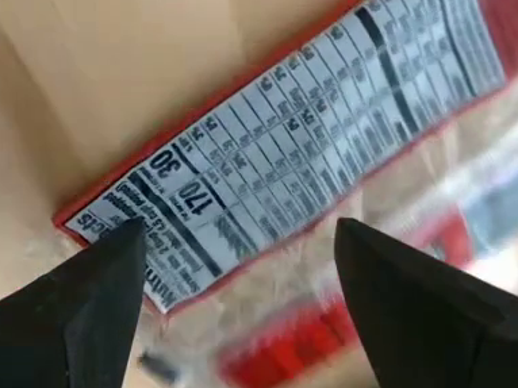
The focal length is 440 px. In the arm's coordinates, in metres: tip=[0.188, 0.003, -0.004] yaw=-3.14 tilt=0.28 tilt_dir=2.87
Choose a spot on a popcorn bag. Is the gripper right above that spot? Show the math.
Popcorn bag: at (440, 111)
Where the gripper would land: (236, 217)
Gap right in the image ≈ 0.060 m
Gap up in the image ≈ 0.024 m
Image right, in the arm's axes = (cos(yaw), sin(yaw)) = (cos(-3.14), sin(-3.14)) = (-1.000, -0.002)
Image up, in the arm's axes = (-sin(yaw), cos(yaw)) = (0.002, -1.000)
Move = gap right × image right + gap up × image up = 0.060 × (-1.000, -0.002) + 0.024 × (0.002, -1.000) = (-0.060, -0.024) m
Target = tip + move = (0.188, 0.003) + (-0.060, -0.024) = (0.128, -0.021) m
Distance to move = √((-0.060)² + (-0.024)²) = 0.065 m
Lined up (within 0.02 m)? 0.065 ≥ 0.02, so no
